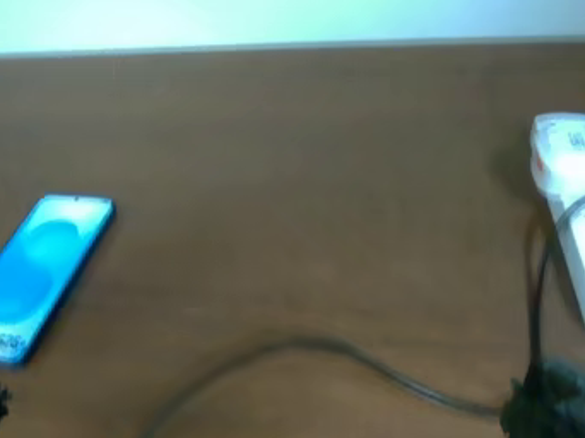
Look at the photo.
What is the depth value of the phone?
~402 mm
Do I correct left or right to get aligned with the phone?
left
